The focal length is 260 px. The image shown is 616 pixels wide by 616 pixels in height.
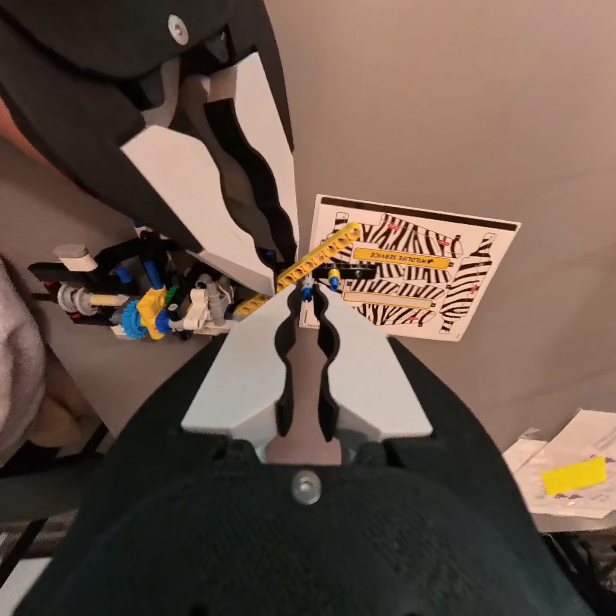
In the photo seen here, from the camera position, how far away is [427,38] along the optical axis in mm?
133

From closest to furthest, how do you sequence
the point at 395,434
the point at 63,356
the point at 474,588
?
1. the point at 474,588
2. the point at 395,434
3. the point at 63,356

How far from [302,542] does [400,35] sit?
20.5 centimetres

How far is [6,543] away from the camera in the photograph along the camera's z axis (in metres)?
1.702

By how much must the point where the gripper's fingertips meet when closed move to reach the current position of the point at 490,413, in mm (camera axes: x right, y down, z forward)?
(204, 133, 137)

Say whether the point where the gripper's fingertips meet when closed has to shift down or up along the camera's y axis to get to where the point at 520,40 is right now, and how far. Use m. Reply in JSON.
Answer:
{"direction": "up", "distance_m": 0.125}

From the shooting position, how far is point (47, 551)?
6.623 ft

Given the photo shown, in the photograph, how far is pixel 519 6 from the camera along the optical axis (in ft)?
0.421

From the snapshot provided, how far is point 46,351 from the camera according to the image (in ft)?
0.781

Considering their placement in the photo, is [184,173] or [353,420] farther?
[184,173]

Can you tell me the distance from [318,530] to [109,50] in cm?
11.5

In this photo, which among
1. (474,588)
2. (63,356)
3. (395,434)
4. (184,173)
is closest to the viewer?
(474,588)

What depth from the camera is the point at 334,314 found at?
0.348 ft

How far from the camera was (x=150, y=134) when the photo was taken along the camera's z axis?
79 millimetres

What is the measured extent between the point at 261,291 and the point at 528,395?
0.310 metres

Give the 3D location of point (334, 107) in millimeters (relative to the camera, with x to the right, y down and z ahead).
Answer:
(15, -114, 147)

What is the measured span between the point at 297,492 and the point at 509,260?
226mm

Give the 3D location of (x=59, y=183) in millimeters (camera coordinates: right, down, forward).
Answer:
(-154, -77, 161)

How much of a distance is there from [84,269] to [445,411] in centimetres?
17.1

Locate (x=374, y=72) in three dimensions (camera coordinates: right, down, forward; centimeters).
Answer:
(3.6, -12.7, 14.0)

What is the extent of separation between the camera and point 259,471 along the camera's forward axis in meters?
0.052

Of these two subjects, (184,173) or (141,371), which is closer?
(184,173)

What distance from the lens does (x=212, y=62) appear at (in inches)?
3.54

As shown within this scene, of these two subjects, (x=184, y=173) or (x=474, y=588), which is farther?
(x=184, y=173)

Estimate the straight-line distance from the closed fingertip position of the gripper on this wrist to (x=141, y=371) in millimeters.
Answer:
194

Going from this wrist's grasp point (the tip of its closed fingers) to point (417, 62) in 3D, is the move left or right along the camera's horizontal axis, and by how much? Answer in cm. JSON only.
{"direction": "right", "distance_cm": 5.8}

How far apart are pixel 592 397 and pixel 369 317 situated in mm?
279
